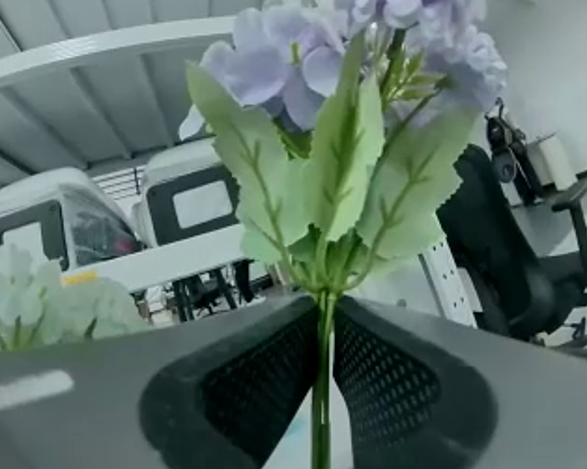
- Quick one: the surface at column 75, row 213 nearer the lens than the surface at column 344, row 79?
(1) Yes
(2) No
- 2
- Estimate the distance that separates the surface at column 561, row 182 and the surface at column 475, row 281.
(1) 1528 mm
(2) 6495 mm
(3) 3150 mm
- 3
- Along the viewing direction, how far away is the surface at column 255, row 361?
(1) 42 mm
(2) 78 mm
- 2
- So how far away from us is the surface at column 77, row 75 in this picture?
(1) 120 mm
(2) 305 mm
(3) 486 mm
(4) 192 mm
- 3
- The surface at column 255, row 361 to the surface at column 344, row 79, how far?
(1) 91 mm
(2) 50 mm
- 1
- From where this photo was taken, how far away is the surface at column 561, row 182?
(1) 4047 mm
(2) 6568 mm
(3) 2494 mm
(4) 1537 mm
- 3
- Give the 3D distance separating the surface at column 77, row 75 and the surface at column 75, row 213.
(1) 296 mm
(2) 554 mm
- 1
